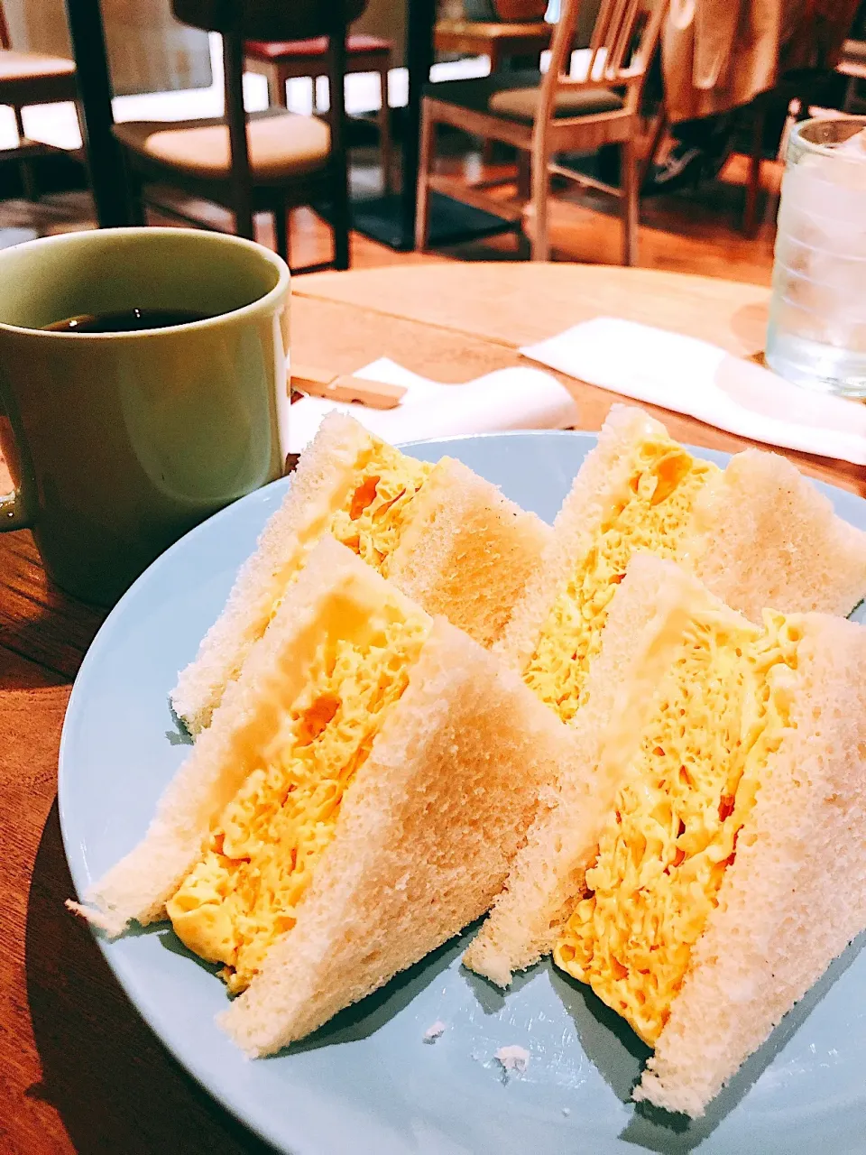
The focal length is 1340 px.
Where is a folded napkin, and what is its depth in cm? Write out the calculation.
Location: (446, 405)
Endpoints: (289, 417), (570, 399)
Apparent span = √((570 − 289)² + (417 − 399)²) = 282 px
Physical span ≈ 9.9 cm
Depth = focal length × physical span ÷ apparent span = 1340 × 9.9 ÷ 282 = 47.0 cm
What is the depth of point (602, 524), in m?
0.400
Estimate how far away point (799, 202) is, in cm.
50.2
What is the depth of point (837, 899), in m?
0.310
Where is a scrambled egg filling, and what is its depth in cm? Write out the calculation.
Location: (679, 816)
Endpoints: (610, 1006), (769, 611)
Apparent span = √((769 − 610)² + (1006 − 611)²) = 426 px
Physical span ≈ 10.2 cm
Depth = focal length × physical span ÷ apparent span = 1340 × 10.2 ÷ 426 = 32.1 cm
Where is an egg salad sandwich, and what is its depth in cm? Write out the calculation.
Location: (341, 803)
Endpoints: (223, 1025), (462, 633)
Apparent span = √((462 − 223)² + (1025 − 633)²) = 459 px
Physical span ≈ 10.9 cm
Depth = focal length × physical span ÷ apparent span = 1340 × 10.9 ÷ 459 = 31.8 cm
